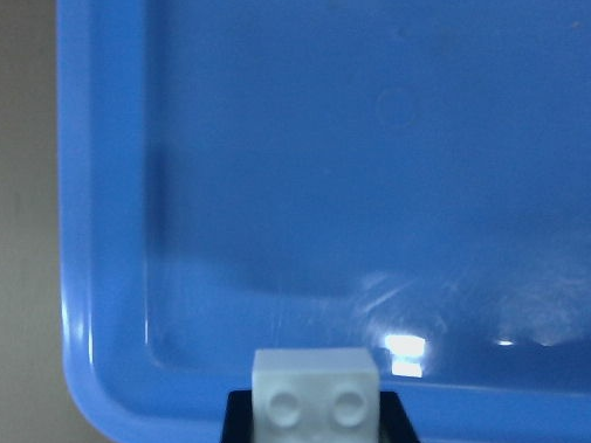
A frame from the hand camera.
Work out how far the surface at (119,1) is from the camera's viewpoint. (Unit: cm) Roughly is fine. Reply in plain English.
=> From where the picture was taken, the surface at (119,1) is about 22 centimetres away.
The surface at (61,317) — depth in cm? Roughly is fine. Reply in plain English.
=> In this image, the depth of the surface at (61,317) is roughly 24 centimetres.
Estimate how far from the lens the surface at (431,289) is. (Unit: cm) Roughly is fine. Reply in plain English.
=> The picture puts the surface at (431,289) at a depth of 22 centimetres.
Determine whether the surface at (84,389) is positioned at a distance of less than 10 centimetres from the camera.
=> nope
quick q: the surface at (193,35) under 40 centimetres from the cam?
=> yep
How much distance separates the camera from the surface at (535,33) in cm? Roughly is fine. Reply in plain English.
=> The picture puts the surface at (535,33) at a depth of 21 centimetres.
Need depth of the surface at (212,108) from the camera. (Unit: cm) Roughly is fine. Reply in plain English.
=> The surface at (212,108) lies at roughly 22 centimetres from the camera.
